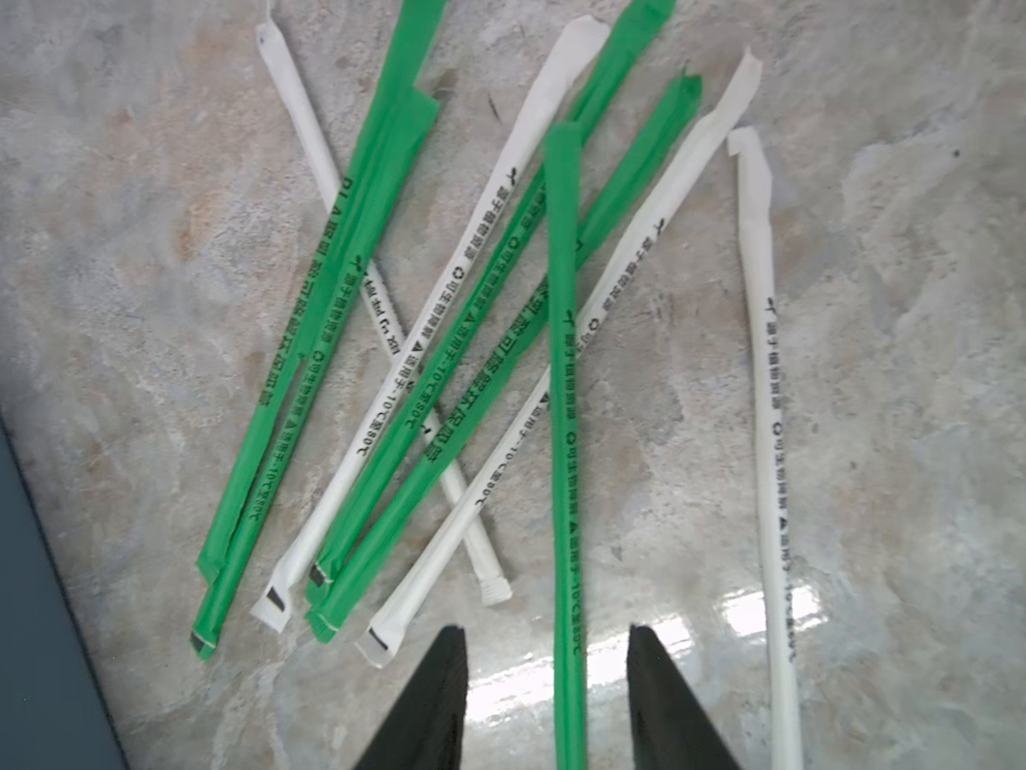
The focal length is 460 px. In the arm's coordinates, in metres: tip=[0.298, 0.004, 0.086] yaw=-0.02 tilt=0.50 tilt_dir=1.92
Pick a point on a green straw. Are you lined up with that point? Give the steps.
Green straw: pixel (562, 375)
Going straight down, the gripper lands at: (600, 537)
Error right in the picture ≈ -0.011 m
Error up in the picture ≈ 0.055 m
Picture right, in the arm's axes = (cos(yaw), sin(yaw)) = (cos(-0.02), sin(-0.02)) = (1.000, -0.020)
Picture up, in the arm's axes = (-sin(yaw), cos(yaw)) = (0.020, 1.000)
Move = error right × picture right + error up × picture up = -0.011 × (1.000, -0.020) + 0.055 × (0.020, 1.000) = (-0.010, 0.055) m
New position = tip + move = (0.298, 0.004) + (-0.010, 0.055) = (0.288, 0.059) m
Distance to move = √((-0.010)² + 0.055²) = 0.056 m
Lined up (within 0.02 m)? 0.056 ≥ 0.02, so no
